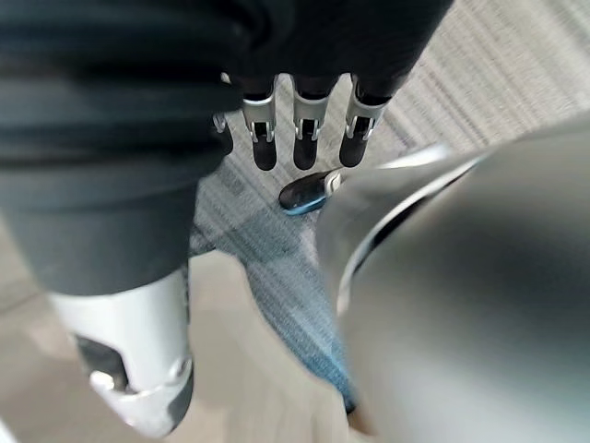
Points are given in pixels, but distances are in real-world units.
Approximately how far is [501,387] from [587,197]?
0.166ft

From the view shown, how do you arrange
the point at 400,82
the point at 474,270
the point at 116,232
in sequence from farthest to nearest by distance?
the point at 400,82 → the point at 474,270 → the point at 116,232

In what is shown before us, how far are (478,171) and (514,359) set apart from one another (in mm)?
60

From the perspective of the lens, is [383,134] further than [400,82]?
Yes

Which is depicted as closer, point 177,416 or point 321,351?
point 177,416

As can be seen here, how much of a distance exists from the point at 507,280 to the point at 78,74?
99mm

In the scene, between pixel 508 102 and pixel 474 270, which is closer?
pixel 474 270

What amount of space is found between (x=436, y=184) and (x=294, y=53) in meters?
0.070

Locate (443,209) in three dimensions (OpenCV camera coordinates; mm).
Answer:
(53, -8, 94)

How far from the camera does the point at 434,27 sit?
0.222 feet

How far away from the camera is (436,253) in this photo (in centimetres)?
8.9

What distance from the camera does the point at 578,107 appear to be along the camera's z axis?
22.77 inches

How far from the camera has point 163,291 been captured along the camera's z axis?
6.8 centimetres

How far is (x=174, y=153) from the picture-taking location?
0.054 metres

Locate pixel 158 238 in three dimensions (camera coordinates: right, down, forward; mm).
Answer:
(-28, 1, 61)

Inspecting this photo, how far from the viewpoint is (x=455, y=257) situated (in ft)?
0.274

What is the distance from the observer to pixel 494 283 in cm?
7.3

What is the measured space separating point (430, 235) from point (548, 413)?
0.052m

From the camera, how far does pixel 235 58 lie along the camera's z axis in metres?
0.056

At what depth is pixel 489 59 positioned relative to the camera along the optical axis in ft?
1.878

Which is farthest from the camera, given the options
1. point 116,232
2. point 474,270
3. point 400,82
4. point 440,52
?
point 440,52

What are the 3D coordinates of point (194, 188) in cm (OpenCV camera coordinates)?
(-2.1, -1.0, 6.3)

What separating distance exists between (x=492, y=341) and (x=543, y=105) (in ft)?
2.523
